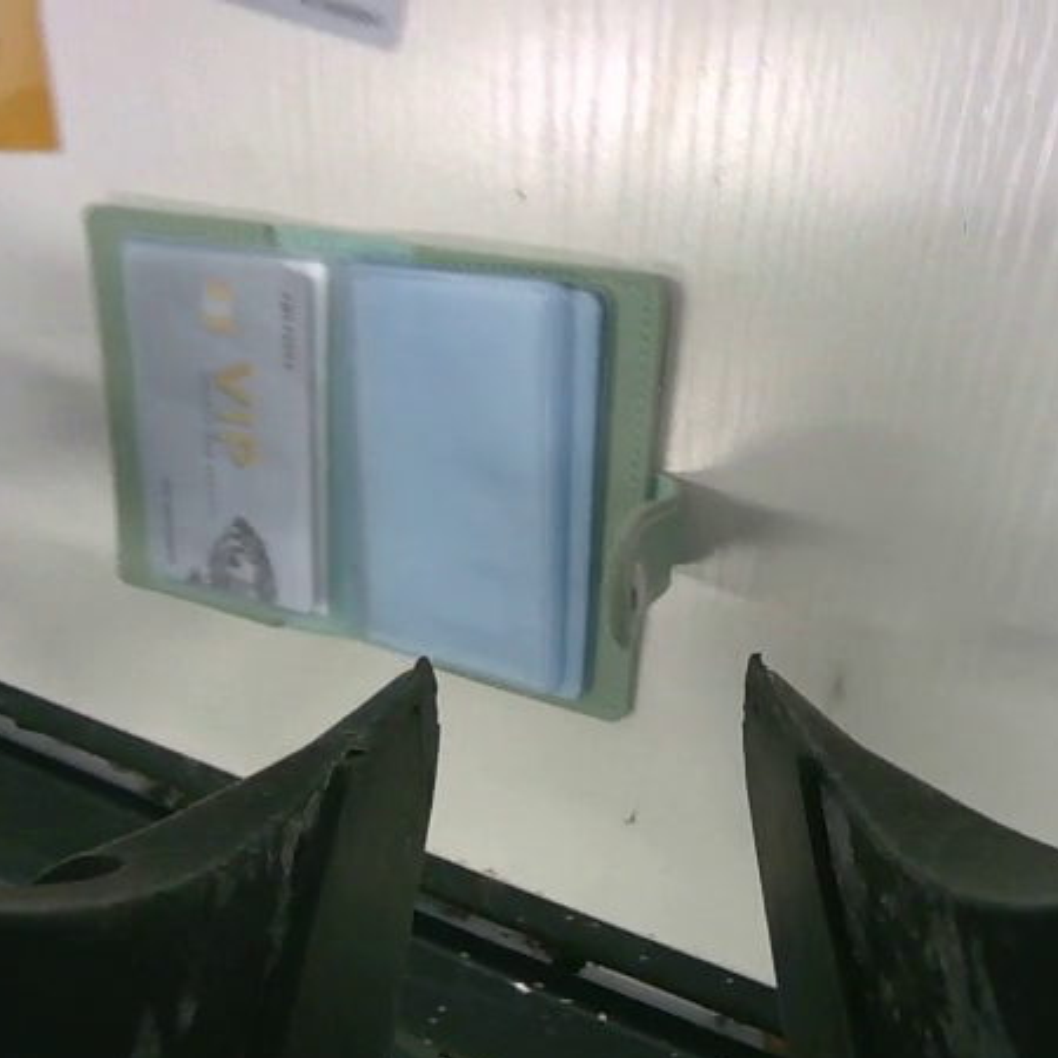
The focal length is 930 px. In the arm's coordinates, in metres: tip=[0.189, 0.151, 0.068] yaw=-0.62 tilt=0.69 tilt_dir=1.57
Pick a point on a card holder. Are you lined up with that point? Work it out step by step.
Card holder: at (487, 527)
Spot straight below the gripper: (711, 585)
Error right in the picture ≈ -0.049 m
Error up in the picture ≈ 0.009 m
Picture right, in the arm's axes = (cos(yaw), sin(yaw)) = (cos(-0.62), sin(-0.62)) = (0.814, -0.581)
Picture up, in the arm's axes = (-sin(yaw), cos(yaw)) = (0.581, 0.814)
Move = error right × picture right + error up × picture up = -0.049 × (0.814, -0.581) + 0.009 × (0.581, 0.814) = (-0.035, 0.036) m
New position = tip + move = (0.189, 0.151) + (-0.035, 0.036) = (0.154, 0.187) m
Length of the move = √((-0.035)² + 0.036²) = 0.050 m
Lined up (within 0.02 m)? 0.050 ≥ 0.02, so no
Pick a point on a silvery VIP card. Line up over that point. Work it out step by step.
Silvery VIP card: at (226, 323)
Spot straight below the gripper: (711, 585)
Error right in the picture ≈ -0.127 m
Error up in the picture ≈ 0.052 m
Picture right, in the arm's axes = (cos(yaw), sin(yaw)) = (cos(-0.62), sin(-0.62)) = (0.814, -0.581)
Picture up, in the arm's axes = (-sin(yaw), cos(yaw)) = (0.581, 0.814)
Move = error right × picture right + error up × picture up = -0.127 × (0.814, -0.581) + 0.052 × (0.581, 0.814) = (-0.073, 0.116) m
New position = tip + move = (0.189, 0.151) + (-0.073, 0.116) = (0.116, 0.267) m
Length of the move = √((-0.073)² + 0.116²) = 0.137 m
Lined up to begin with (within 0.02 m)? 0.137 ≥ 0.02, so no
